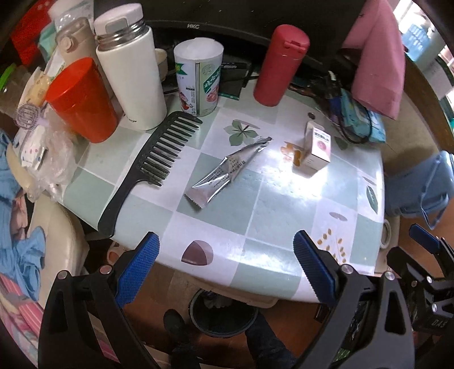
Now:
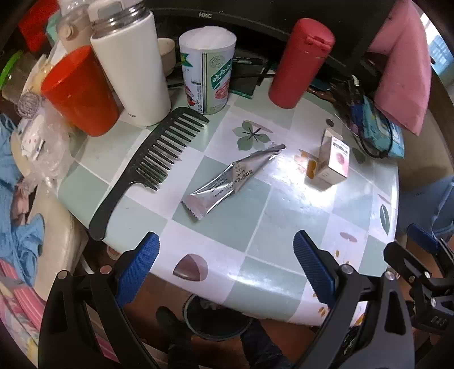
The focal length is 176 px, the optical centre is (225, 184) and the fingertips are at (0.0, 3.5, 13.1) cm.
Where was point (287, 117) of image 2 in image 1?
[272, 114]
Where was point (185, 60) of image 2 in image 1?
[180, 69]
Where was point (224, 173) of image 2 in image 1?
[220, 166]
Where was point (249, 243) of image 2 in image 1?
[247, 226]
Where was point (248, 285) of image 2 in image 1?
[251, 266]
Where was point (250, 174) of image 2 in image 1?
[243, 164]
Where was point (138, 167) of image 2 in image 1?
[142, 167]
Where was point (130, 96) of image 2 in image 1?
[131, 103]
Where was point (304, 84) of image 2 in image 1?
[284, 83]
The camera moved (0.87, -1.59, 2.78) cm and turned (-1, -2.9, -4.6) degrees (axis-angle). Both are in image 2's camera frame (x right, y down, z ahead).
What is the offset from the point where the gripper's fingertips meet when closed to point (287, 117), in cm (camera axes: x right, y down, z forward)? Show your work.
In image 1: (272, 114)
Lens distortion: too large to triangulate
Estimated depth ≈ 26.6 cm
Right of the camera ≈ 10.3 cm
Down from the camera ≈ -11.2 cm
From the fingertips = (right, down, depth) − fingertips = (10.3, -11.2, 26.6) − (0.0, 3.5, 13.1) = (10.3, -14.7, 13.5) cm
Between the fingers? no
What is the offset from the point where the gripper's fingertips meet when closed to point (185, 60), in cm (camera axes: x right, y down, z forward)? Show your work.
In image 1: (180, 69)
Lens distortion: too large to triangulate
Estimated depth ≈ 15.9 cm
Right of the camera ≈ -4.6 cm
Down from the camera ≈ -14.1 cm
From the fingertips = (right, down, depth) − fingertips = (-4.6, -14.1, 15.9) − (0.0, 3.5, 13.1) = (-4.6, -17.6, 2.8) cm
Between the fingers? no
